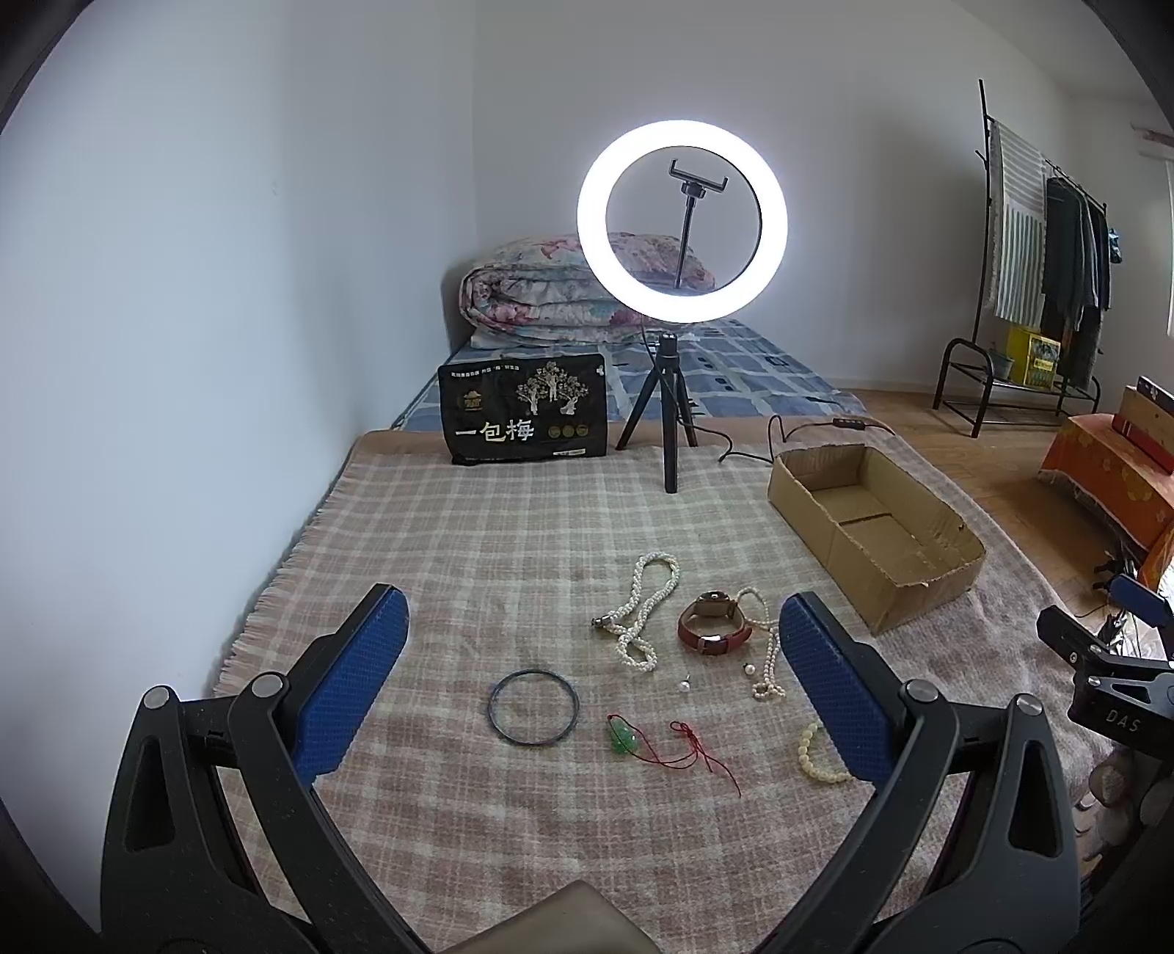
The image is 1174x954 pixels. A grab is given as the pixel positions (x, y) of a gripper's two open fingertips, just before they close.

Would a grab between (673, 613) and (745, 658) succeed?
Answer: Yes

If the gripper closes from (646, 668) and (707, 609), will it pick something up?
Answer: No

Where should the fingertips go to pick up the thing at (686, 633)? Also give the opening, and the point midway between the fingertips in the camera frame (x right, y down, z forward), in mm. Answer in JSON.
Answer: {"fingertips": [[670, 615], [762, 636]], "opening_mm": 86, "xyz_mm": [113, 145, 372]}

